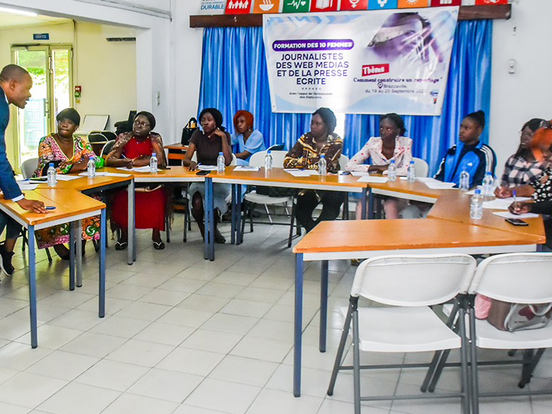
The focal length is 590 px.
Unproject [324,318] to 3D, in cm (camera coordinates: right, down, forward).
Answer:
(27, 62, 330)

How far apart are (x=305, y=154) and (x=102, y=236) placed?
2.58 metres

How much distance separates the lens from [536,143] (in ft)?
15.2

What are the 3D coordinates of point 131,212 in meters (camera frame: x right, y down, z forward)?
(-1.23, 0.04, 4.98)

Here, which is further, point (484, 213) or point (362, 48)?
point (362, 48)

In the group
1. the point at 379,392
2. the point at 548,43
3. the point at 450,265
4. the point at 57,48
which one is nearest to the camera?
the point at 450,265

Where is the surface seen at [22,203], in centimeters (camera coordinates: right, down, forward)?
(-152, -2, 346)

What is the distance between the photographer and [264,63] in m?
7.07

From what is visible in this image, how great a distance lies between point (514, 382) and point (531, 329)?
1.88 feet

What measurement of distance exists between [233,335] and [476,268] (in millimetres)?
1642

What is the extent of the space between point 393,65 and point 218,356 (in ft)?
14.1

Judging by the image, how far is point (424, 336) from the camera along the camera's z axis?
2.54 m

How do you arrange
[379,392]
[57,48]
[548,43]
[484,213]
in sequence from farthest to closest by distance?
[57,48] → [548,43] → [484,213] → [379,392]

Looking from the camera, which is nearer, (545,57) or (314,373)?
(314,373)

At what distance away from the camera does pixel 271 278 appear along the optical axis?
15.8 feet

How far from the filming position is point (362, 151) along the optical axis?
5.66 meters

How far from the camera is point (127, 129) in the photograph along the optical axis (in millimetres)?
8124

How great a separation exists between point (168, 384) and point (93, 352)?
61 cm

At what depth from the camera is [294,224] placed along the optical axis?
637 cm

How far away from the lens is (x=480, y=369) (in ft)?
10.7

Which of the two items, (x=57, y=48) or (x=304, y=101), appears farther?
(x=57, y=48)

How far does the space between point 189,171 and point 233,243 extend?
91 cm

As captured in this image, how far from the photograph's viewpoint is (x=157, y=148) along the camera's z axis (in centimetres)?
569
